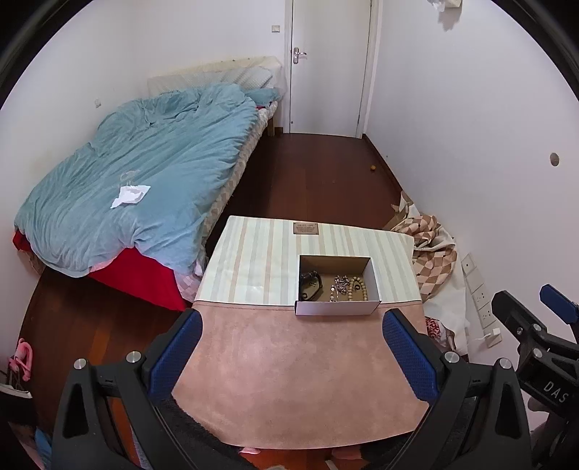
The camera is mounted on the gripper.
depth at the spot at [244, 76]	1.7 m
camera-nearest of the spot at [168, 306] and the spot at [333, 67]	The spot at [168, 306]
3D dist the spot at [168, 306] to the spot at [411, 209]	1.3 m
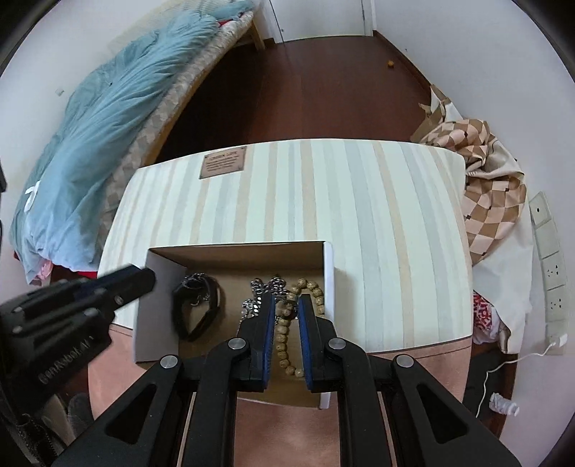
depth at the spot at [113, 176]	0.4 m
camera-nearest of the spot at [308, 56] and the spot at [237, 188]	The spot at [237, 188]
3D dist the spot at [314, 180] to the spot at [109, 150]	0.5 m
